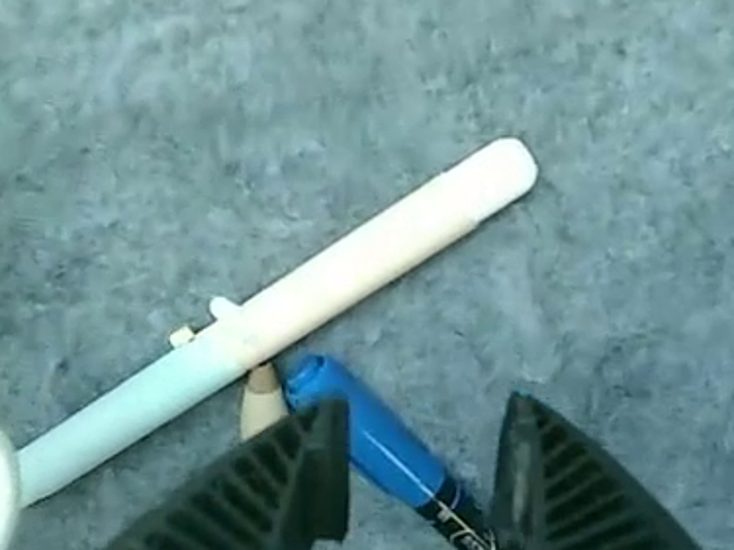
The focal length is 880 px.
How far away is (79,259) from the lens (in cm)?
18.3

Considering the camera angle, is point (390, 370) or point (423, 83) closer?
point (423, 83)

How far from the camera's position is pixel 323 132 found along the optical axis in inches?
6.65

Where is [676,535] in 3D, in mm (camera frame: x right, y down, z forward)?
(34, 29, 97)

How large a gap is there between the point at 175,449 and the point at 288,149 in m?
0.075

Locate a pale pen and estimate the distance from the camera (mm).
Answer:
[353, 261], 171 mm

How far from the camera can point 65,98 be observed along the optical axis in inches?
6.68

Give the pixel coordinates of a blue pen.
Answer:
(402, 472)

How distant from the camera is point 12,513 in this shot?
128 mm

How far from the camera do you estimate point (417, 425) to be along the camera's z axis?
0.195 m

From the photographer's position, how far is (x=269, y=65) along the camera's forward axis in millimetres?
164

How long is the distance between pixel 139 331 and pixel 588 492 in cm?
11.3

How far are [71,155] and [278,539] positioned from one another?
0.102 m

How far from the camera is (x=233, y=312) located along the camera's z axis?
179 millimetres

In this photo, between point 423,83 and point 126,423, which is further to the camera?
point 126,423

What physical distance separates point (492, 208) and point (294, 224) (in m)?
0.040

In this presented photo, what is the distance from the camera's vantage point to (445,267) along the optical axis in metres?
0.179

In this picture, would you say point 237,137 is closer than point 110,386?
Yes

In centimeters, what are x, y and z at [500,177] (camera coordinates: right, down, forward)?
(2.5, -1.8, 16.3)
